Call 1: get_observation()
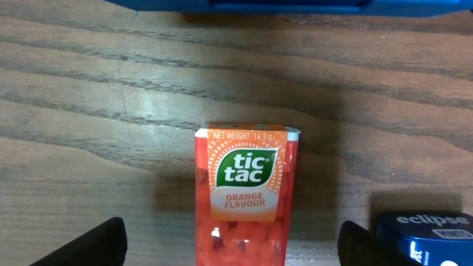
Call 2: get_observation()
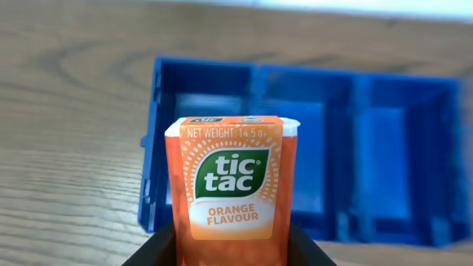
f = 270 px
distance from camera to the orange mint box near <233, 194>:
7.4 cm
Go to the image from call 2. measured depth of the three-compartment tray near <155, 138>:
24.0 cm
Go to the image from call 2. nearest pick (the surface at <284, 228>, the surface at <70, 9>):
the surface at <284, 228>
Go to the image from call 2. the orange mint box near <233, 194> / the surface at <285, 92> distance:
25.1 cm
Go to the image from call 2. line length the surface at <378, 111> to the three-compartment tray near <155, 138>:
27.5 cm
